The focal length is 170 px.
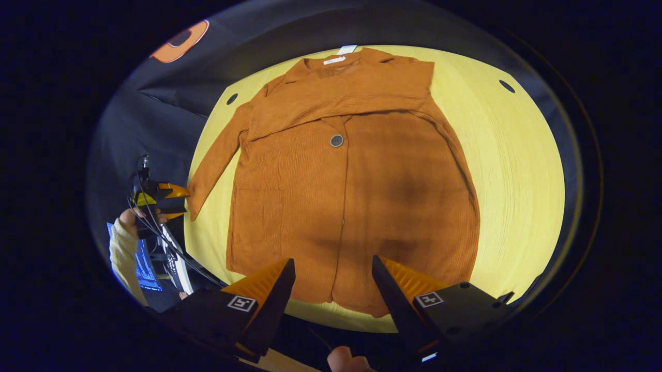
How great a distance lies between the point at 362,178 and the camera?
0.755 ft

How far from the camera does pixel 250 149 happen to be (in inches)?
12.63

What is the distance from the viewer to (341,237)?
0.737ft

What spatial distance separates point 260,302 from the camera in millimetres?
68

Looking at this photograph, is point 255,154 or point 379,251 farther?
point 255,154

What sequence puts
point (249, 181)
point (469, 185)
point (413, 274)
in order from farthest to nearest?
point (249, 181) → point (469, 185) → point (413, 274)

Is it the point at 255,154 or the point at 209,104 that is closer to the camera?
the point at 255,154

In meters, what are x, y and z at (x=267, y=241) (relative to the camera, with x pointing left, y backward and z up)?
(0.115, -0.269, -0.103)

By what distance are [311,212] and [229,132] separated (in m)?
0.353

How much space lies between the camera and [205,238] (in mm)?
360

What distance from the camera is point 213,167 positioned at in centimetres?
37.9

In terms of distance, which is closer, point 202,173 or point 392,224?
point 392,224

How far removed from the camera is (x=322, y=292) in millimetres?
214

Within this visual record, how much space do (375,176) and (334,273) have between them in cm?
16.9

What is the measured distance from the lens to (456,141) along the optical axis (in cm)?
18.4

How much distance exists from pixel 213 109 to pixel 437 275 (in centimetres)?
87.7

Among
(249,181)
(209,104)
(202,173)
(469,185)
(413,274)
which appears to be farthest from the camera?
(209,104)

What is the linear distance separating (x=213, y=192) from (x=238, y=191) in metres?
0.127

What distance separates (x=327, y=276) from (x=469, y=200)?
0.241 metres

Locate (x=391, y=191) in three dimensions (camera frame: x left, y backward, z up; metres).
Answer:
(-0.081, -0.215, -0.003)

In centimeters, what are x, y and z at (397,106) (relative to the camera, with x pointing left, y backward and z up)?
(-10.3, -21.6, 15.0)

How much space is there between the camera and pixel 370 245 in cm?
21.2

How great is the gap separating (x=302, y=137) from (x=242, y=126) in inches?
7.87
